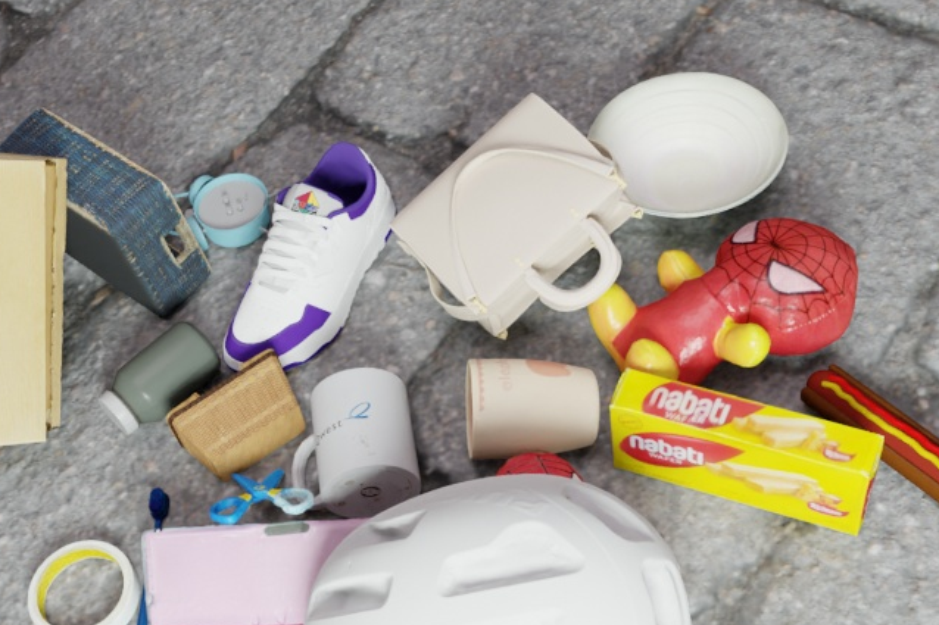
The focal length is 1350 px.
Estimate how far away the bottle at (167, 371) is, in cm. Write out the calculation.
Opposite edges: (111, 416), (208, 340)
Actual span: about 11.1 cm
Span in pixels = sqrt((208 - 111)^2 + (416 - 340)^2) = 123 px
Distance from the camera = focal length * actual span / span in pixels = 1350 * 11.1 / 123 = 121.8 cm
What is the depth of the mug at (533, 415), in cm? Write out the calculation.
Opposite edges: (465, 409), (599, 409)
Actual span: about 11.2 cm
Span in pixels = 599 - 465 = 134 px
Distance from the camera = focal length * actual span / span in pixels = 1350 * 11.2 / 134 = 112.8 cm
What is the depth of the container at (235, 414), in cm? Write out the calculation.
Opposite edges: (184, 449), (290, 384)
Actual span: about 10.9 cm
Span in pixels = sqrt((290 - 184)^2 + (449 - 384)^2) = 124 px
Distance from the camera = focal length * actual span / span in pixels = 1350 * 10.9 / 124 = 118.7 cm
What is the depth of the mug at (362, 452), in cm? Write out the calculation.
Opposite edges: (354, 368), (355, 518)
Actual span: about 12.7 cm
Span in pixels = sqrt((355 - 354)^2 + (518 - 368)^2) = 150 px
Distance from the camera = focal length * actual span / span in pixels = 1350 * 12.7 / 150 = 114.3 cm
